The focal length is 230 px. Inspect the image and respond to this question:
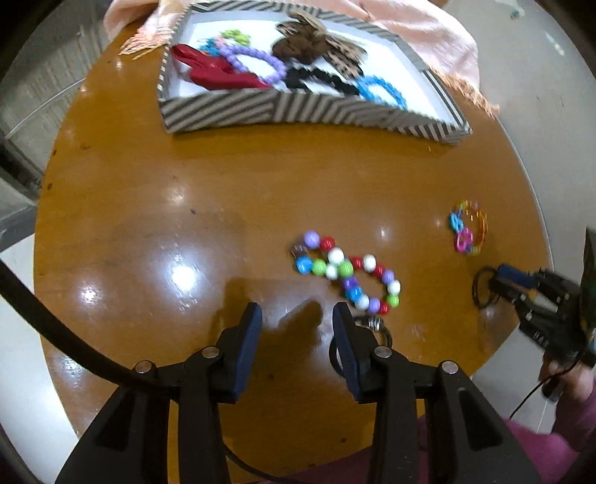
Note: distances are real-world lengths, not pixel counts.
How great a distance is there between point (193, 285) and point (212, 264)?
0.058 feet

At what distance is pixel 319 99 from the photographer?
13.8 centimetres

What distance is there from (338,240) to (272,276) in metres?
0.051

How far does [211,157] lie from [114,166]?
0.080 m

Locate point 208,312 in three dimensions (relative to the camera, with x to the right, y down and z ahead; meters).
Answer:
(-0.053, 0.036, 0.123)

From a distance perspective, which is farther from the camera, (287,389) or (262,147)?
(262,147)

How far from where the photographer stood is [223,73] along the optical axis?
104 millimetres

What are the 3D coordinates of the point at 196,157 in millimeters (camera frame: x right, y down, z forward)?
(-72, -65, 140)

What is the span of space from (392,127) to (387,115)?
0.98 inches

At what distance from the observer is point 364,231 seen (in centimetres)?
16.1

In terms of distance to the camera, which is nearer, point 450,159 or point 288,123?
point 288,123

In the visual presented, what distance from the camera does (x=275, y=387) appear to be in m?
0.124

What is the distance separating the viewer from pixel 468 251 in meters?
0.186

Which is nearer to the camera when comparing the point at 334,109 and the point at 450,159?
the point at 334,109

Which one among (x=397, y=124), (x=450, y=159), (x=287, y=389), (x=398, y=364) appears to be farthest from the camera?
(x=450, y=159)

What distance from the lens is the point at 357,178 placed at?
17.0 cm

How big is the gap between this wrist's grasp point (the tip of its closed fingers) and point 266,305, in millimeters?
19

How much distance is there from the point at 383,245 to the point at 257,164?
0.357ft

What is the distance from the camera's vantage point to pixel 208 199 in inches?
5.39

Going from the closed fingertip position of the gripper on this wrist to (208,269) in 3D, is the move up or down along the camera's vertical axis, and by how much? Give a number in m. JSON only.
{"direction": "up", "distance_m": 0.023}

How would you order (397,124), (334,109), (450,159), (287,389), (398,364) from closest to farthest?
(398,364) → (287,389) → (334,109) → (397,124) → (450,159)

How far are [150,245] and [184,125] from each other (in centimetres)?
8.7

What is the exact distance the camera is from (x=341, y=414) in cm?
12.9

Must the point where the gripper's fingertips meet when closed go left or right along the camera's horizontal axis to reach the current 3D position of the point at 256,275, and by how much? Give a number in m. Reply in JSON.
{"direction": "left", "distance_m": 0.025}

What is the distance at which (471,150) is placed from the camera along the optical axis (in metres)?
0.249

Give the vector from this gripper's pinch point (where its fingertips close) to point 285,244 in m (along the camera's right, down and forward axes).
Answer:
(-0.008, -0.038, 0.013)

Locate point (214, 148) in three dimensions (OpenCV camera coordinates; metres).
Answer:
(-0.061, -0.073, 0.145)
